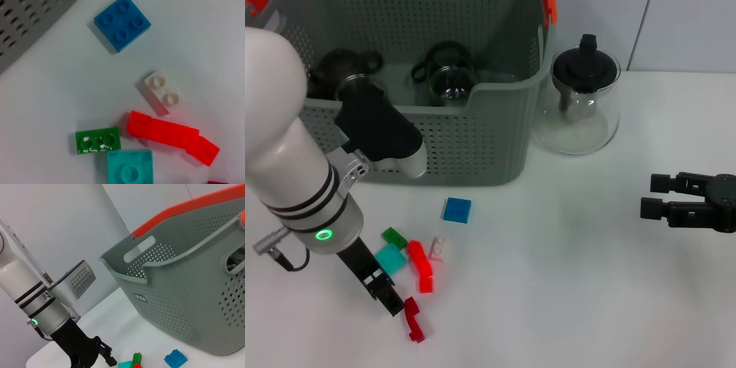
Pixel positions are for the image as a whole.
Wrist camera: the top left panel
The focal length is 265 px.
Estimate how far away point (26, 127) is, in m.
0.196
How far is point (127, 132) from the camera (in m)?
0.198
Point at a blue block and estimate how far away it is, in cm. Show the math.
Pixel: (123, 22)
Edges: (105, 36), (138, 9)
Size in pixels = sqrt((138 - 105)^2 + (36 - 9)^2) = 43 px
Real size ≈ 3.2 cm
Depth = focal length * real size / size in pixels = 265 * 3.2 / 43 = 19.7 cm
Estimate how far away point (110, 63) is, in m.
0.204
